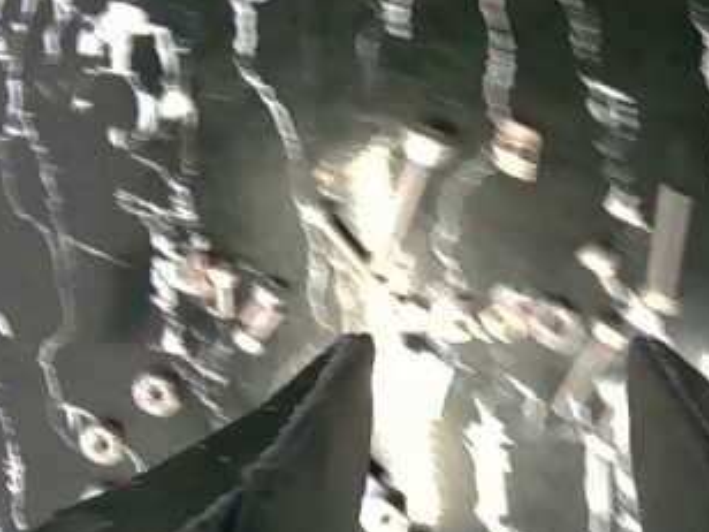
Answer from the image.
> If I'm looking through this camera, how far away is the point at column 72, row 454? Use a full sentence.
From the lens, the point at column 72, row 454 is about 35.0 centimetres away.
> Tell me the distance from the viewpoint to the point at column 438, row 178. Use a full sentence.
From where the picture was taken, the point at column 438, row 178 is about 27.7 centimetres away.
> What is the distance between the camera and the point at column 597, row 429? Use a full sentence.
The point at column 597, row 429 lies at roughly 28.0 centimetres from the camera.
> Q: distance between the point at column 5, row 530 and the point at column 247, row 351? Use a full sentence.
Measured in 3D, the distance from the point at column 5, row 530 to the point at column 247, row 351 is 13.2 centimetres.
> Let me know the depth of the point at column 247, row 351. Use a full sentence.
The photo places the point at column 247, row 351 at a depth of 31.5 centimetres.
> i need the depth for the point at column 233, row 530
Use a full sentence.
Relative to the camera, the point at column 233, row 530 sits at a depth of 8.0 centimetres.
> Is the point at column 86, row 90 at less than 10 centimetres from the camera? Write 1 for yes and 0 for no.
0
